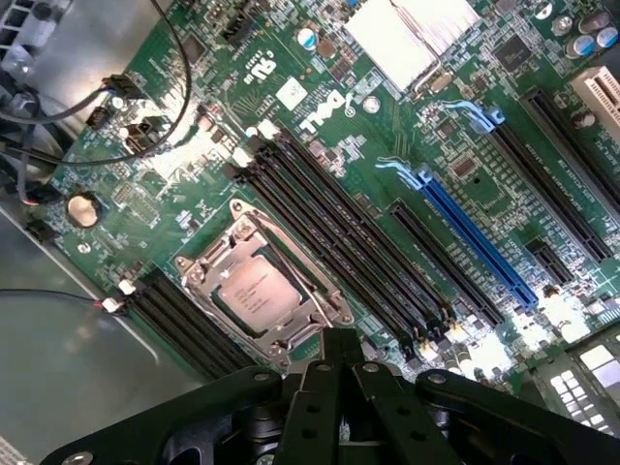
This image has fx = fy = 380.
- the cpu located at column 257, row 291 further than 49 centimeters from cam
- no
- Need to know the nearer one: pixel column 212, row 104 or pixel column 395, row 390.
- pixel column 395, row 390
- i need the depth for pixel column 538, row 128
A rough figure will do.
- 19 centimeters
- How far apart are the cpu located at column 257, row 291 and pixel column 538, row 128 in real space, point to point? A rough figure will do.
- 18 centimeters
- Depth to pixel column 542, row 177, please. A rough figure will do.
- 18 centimeters
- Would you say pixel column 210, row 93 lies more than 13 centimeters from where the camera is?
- yes
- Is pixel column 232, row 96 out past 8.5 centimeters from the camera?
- yes
